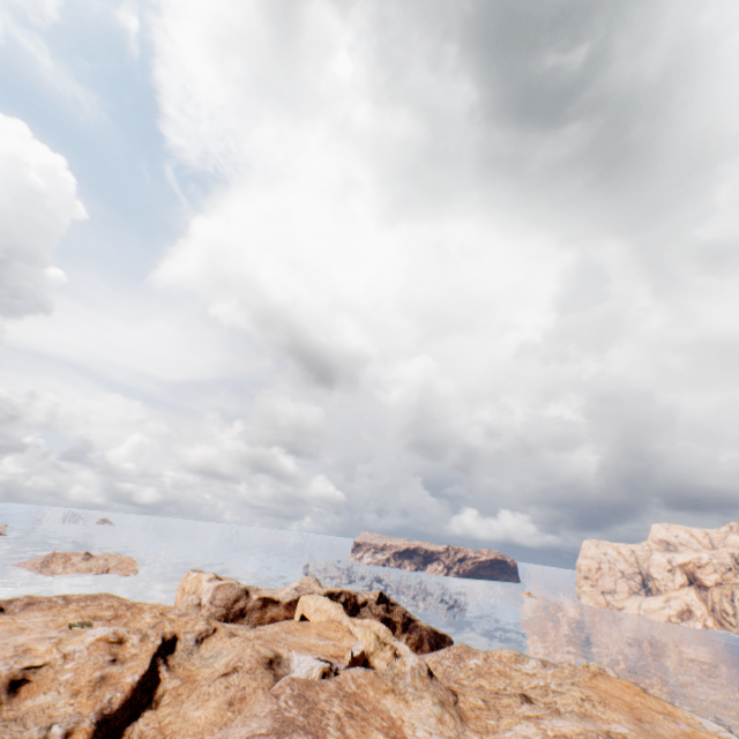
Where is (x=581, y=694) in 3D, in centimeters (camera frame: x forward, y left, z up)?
(2981, -1710, -2623)

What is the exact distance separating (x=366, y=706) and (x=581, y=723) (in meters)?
15.3

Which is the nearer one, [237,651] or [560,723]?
[560,723]

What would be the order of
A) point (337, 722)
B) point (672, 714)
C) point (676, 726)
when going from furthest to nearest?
1. point (672, 714)
2. point (676, 726)
3. point (337, 722)

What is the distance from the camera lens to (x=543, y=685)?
34.2 metres

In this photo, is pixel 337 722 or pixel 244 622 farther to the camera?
pixel 244 622

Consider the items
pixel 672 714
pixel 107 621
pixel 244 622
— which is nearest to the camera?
pixel 672 714

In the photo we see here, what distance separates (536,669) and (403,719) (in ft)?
67.3

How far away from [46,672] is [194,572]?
47.9 meters

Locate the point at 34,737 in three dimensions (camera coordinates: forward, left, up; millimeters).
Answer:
(19547, 17745, -19455)

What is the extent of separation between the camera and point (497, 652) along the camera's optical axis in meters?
49.5

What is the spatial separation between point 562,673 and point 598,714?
8832 millimetres

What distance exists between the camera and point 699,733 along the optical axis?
27438mm

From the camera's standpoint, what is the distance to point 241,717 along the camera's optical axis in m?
21.6

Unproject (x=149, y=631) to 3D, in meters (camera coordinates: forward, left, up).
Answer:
(33.22, 19.78, -23.51)

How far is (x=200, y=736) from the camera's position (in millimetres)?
22438

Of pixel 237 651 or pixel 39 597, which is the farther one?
pixel 39 597

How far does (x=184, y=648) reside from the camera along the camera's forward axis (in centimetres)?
3403

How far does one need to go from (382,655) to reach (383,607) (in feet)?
79.8

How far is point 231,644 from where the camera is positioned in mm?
34406

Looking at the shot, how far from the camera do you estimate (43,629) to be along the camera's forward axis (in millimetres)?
33000

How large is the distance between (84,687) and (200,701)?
747cm

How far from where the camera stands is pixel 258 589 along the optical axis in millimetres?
73812
